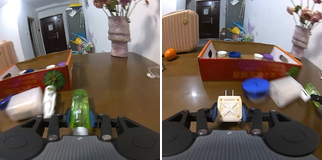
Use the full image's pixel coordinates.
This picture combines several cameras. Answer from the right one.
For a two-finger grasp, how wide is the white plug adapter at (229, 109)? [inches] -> 1.4 in
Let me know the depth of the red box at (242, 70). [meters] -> 0.237 m
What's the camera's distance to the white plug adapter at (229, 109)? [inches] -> 5.0 in
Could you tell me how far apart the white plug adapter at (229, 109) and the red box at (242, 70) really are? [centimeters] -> 13.5 cm
